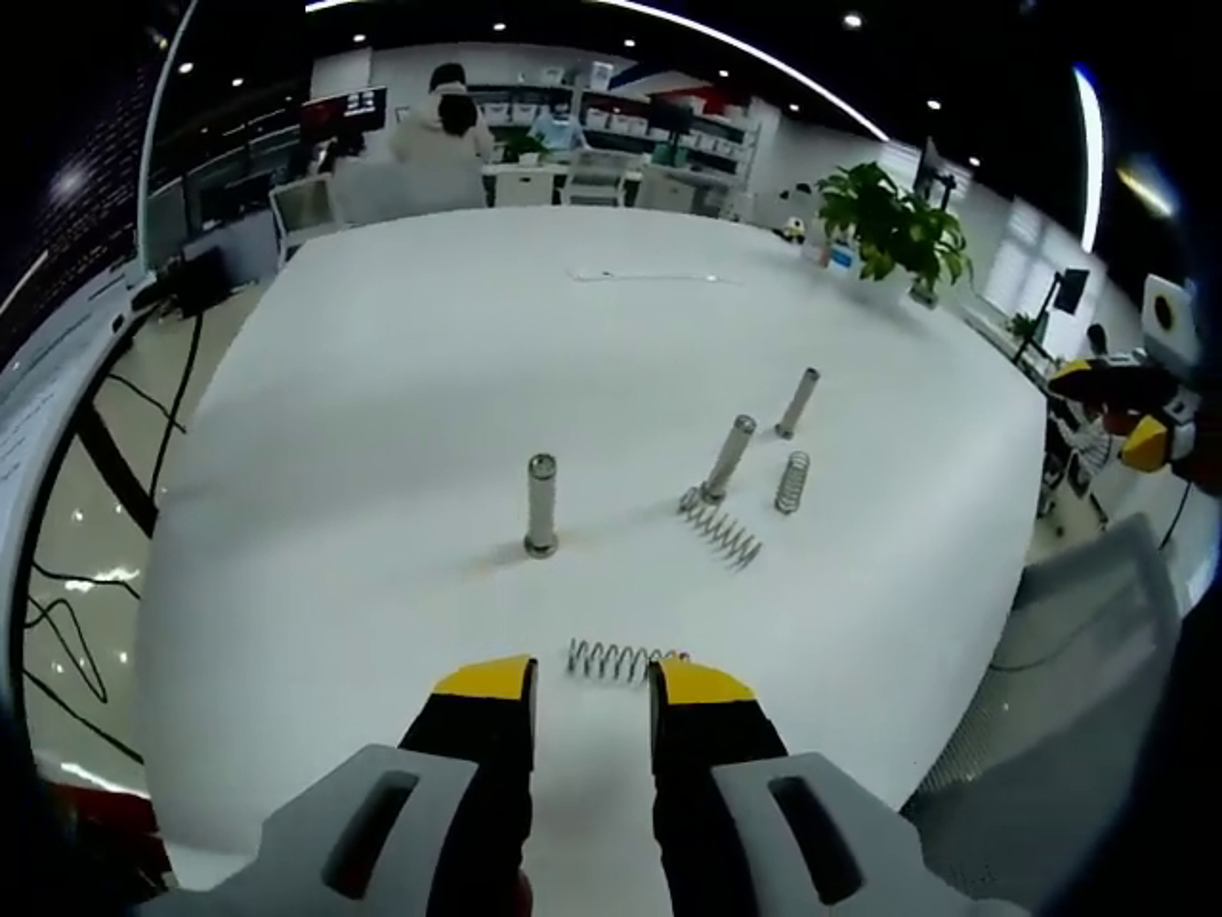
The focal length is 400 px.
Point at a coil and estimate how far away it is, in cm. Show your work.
Pixel: (718, 526)
Opposite edges: (685, 494), (752, 560)
Size in the image = √((752 - 685)² + (560 - 494)²) = 94 px
True size ≈ 5.4 cm
Distance = focal length · true size / size in the image = 400 · 5.4 / 94 = 23.0 cm
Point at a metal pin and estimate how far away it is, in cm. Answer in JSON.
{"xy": [745, 425], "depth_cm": 19.5}
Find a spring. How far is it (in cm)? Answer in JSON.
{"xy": [791, 486], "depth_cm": 24.8}
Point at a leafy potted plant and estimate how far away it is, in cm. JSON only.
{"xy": [892, 228], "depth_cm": 53.7}
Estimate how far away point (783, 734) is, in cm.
14.2
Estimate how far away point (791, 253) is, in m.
0.928
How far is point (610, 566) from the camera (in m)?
0.197
